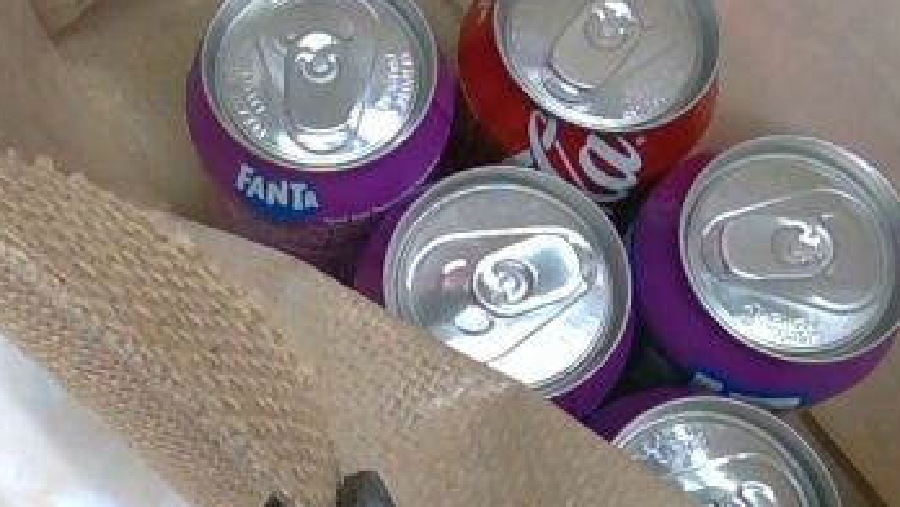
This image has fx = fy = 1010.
**Question:** A hand sweeping in sideways from the left side of the frame would come level with which one first, the purple can at (319, 81) or the red Coca-Cola can at (588, 50)?
**Answer:** The purple can

**Question:** Would pulling the red Coca-Cola can at (588, 50) toward the purple can at (319, 81) mean dragging it to the left in the image?
**Answer:** Yes

